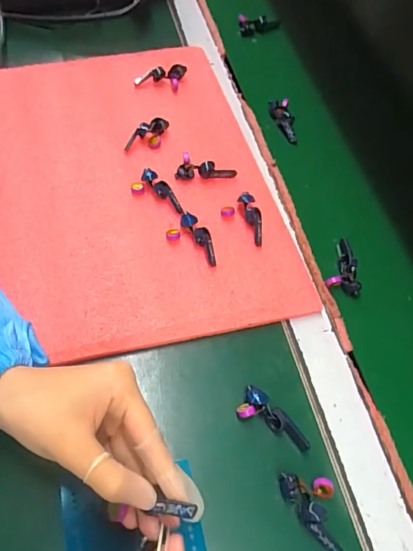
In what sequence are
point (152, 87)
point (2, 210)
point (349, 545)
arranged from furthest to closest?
point (152, 87) > point (2, 210) > point (349, 545)

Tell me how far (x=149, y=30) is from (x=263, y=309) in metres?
0.384

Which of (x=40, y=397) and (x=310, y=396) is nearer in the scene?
(x=40, y=397)

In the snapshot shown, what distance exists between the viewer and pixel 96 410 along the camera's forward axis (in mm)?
221

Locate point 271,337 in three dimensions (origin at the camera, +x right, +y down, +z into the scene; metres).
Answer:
(0.048, 0.049, 0.340)

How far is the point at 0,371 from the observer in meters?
0.227

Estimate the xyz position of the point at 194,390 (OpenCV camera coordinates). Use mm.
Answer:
(-10, 84, 309)

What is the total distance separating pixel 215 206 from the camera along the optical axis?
381 mm

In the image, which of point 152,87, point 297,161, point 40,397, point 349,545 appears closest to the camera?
point 40,397

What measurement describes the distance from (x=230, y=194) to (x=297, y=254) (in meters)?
0.080

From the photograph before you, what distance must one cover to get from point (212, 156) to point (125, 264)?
13.5cm

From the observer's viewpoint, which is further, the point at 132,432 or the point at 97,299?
the point at 97,299

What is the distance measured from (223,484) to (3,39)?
50.5cm

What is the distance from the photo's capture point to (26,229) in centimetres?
35.1

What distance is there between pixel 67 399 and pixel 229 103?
1.190 ft

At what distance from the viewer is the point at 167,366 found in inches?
12.30

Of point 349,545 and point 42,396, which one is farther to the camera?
point 349,545

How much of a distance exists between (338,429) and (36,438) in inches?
8.18

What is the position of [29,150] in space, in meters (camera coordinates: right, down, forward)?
(-0.172, -0.120, 0.398)

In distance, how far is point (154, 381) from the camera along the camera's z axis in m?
0.305

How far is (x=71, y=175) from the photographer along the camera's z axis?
38.7 cm

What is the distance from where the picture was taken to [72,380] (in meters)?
0.226

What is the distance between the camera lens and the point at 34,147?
0.401 metres
